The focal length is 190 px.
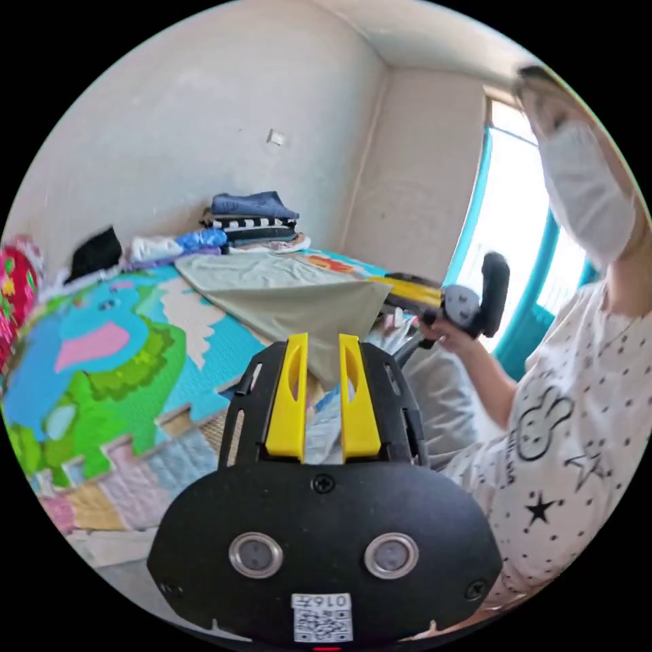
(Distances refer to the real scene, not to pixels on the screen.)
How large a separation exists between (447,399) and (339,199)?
2.45m

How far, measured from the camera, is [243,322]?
389 millimetres

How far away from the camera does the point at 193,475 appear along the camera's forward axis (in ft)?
0.56

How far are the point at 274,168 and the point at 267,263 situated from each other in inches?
46.30

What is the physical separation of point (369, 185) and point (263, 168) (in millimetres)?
1523

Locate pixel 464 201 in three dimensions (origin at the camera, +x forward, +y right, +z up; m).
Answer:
(1.510, 1.500, 1.447)

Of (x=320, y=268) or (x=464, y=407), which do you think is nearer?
(x=464, y=407)

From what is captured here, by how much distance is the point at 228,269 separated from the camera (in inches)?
26.20

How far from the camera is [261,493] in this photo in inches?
1.63

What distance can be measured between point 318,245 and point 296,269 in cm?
166.8

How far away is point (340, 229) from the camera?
2410 mm

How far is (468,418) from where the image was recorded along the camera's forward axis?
472mm

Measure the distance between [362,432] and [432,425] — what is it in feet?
1.78

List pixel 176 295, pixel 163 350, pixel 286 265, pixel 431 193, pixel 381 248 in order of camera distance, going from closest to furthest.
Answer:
pixel 163 350 < pixel 176 295 < pixel 286 265 < pixel 431 193 < pixel 381 248

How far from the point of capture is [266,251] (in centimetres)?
105.7

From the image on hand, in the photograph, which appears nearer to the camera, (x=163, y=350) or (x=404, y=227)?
(x=163, y=350)

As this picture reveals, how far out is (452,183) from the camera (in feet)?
4.91

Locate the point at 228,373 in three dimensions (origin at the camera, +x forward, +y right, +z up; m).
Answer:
(0.278, -0.163, -0.067)

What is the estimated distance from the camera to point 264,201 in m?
1.05

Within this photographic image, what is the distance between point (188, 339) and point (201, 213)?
1.28 metres

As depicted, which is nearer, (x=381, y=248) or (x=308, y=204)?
(x=308, y=204)

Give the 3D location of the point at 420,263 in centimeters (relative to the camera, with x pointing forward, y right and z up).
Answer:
(205.9, 108.6, 81.0)

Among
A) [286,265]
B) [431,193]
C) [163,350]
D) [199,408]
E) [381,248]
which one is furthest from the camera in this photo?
[381,248]
